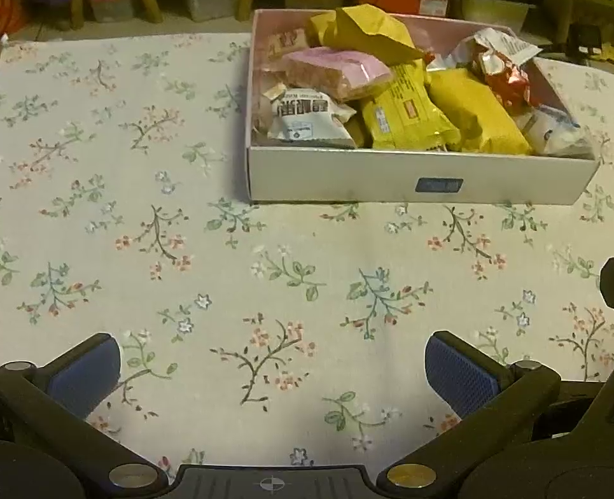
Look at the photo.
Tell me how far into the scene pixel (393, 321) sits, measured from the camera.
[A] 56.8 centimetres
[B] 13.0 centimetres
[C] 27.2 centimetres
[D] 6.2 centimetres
C
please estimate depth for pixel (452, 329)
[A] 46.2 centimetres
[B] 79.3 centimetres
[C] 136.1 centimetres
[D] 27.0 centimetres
D
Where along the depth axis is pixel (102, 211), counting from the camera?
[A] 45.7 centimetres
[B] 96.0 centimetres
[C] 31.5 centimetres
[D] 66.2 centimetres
C
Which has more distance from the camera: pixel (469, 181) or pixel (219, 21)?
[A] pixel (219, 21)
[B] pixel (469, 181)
A
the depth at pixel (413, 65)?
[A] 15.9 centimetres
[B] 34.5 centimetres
B
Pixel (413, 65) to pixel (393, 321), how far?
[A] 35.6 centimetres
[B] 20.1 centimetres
B
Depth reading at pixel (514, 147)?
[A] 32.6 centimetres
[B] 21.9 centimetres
A
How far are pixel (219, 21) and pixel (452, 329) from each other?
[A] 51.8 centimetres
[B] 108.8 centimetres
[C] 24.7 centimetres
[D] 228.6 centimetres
B
